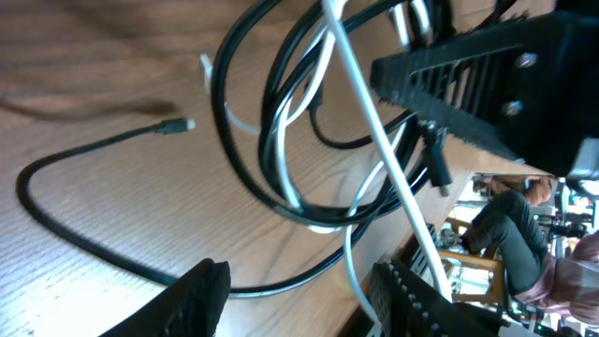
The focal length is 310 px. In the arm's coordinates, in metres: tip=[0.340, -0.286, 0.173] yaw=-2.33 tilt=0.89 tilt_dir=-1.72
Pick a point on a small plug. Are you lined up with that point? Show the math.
Small plug: at (178, 125)
Spot straight below the gripper: (123, 213)
Error right in the picture ≈ 0.036 m
Error up in the picture ≈ 0.067 m
Picture right, in the arm's axes = (cos(yaw), sin(yaw)) = (cos(-2.33), sin(-2.33)) = (-0.688, -0.725)
Picture up, in the arm's axes = (-sin(yaw), cos(yaw)) = (0.725, -0.688)
Move = error right * picture right + error up * picture up = 0.036 * (-0.688, -0.725) + 0.067 * (0.725, -0.688) = (0.024, -0.072) m
New position = tip + move = (0.340, -0.286) + (0.024, -0.072) = (0.364, -0.358) m
Distance to move = sqrt(0.024^2 + (-0.072)^2) = 0.076 m
Lined up (within 0.02 m)? 0.076 >= 0.02, so no
